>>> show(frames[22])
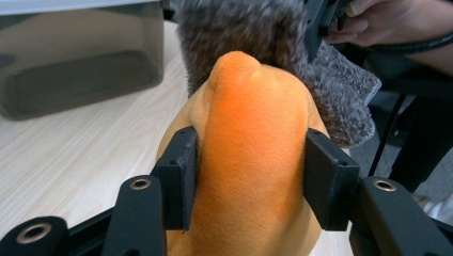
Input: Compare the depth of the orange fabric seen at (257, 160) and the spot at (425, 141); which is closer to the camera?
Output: orange fabric seen at (257, 160)
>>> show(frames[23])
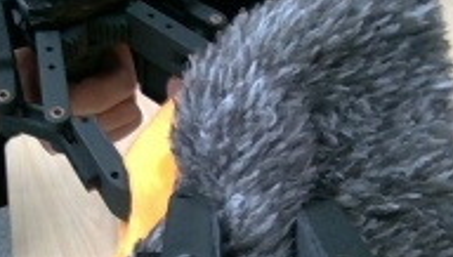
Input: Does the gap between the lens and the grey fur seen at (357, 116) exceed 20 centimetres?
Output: No.
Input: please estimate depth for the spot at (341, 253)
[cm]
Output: 7.5
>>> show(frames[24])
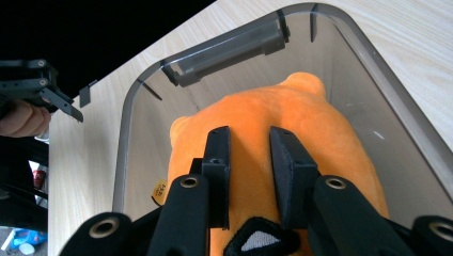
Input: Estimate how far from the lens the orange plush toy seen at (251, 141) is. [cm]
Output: 9.7
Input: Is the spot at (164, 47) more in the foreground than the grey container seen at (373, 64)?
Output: No.
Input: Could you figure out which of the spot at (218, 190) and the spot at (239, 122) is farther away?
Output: spot at (239, 122)
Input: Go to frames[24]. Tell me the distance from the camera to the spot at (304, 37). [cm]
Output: 16.7
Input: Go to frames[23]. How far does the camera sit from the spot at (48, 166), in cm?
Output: 46.2
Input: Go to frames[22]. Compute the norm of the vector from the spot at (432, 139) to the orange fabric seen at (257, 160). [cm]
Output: 46.1
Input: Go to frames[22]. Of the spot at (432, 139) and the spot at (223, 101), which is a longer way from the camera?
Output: spot at (432, 139)
